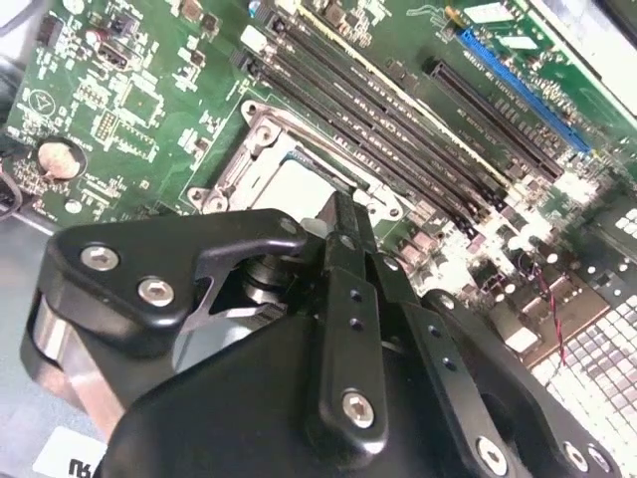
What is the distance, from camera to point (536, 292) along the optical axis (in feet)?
0.773

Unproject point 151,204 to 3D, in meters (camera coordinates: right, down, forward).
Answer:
(-0.092, -0.018, 0.220)

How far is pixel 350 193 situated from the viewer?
0.213m

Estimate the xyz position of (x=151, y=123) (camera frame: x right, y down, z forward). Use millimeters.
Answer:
(-84, -57, 199)

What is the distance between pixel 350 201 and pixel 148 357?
10.1cm

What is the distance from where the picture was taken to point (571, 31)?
0.387 feet

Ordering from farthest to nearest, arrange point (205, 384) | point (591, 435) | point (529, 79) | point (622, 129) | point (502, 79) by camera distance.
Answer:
point (502, 79), point (529, 79), point (622, 129), point (591, 435), point (205, 384)

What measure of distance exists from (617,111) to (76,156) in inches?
9.27

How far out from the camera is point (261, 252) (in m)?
0.102

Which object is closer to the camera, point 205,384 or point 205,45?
point 205,384

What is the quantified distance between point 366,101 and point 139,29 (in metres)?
0.110

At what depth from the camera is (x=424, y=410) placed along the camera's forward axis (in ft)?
0.247

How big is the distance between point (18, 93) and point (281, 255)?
0.177 m

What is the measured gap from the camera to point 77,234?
7.3 cm

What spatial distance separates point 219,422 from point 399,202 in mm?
179

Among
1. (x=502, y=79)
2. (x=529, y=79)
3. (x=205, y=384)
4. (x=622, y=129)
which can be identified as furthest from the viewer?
(x=502, y=79)

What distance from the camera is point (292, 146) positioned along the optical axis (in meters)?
0.198

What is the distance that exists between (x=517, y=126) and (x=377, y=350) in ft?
0.567

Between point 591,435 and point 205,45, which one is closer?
point 591,435

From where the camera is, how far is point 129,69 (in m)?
0.187

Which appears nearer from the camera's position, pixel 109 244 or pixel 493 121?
pixel 109 244

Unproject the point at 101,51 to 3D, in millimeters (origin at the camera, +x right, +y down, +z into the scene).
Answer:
(-95, -82, 172)

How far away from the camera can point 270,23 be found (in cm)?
17.3
